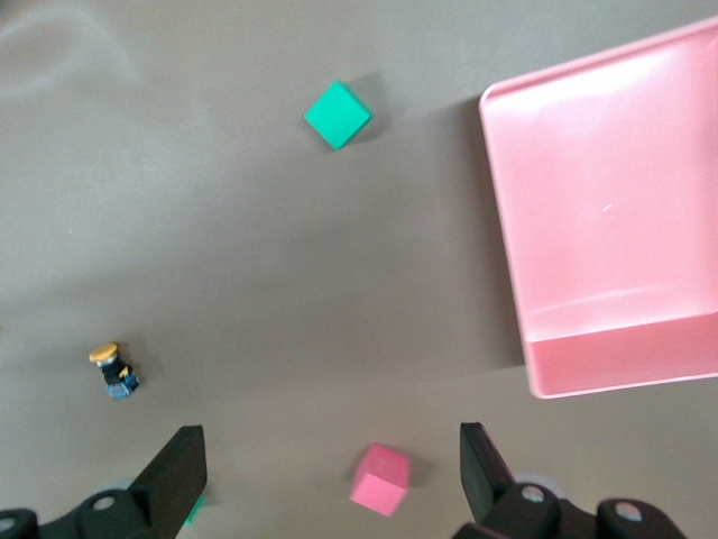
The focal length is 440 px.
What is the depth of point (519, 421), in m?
0.59
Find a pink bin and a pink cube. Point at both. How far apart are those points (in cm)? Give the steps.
Pink bin: at (601, 140), depth ~ 45.0 cm
Pink cube: at (379, 489), depth ~ 59.9 cm
Offset across the image ~ 49.3 cm
Depth offset = 59.9 - 45.0 = 14.9 cm
Distance = sqrt(offset across the image**2 + depth offset**2) = sqrt(49.3**2 + 14.9**2) = 51.5 cm
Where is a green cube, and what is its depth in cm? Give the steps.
Location: (338, 115)
Edge pixels: (319, 97), (356, 134)
Span in pixels = sqrt((356 - 319)**2 + (134 - 97)**2) = 52 px
Physical span ~ 5.1 cm
Depth = focal length * physical span / span in pixels = 440 * 5.1 / 52 = 43.2 cm
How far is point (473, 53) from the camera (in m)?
0.44
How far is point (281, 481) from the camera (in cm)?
70.6
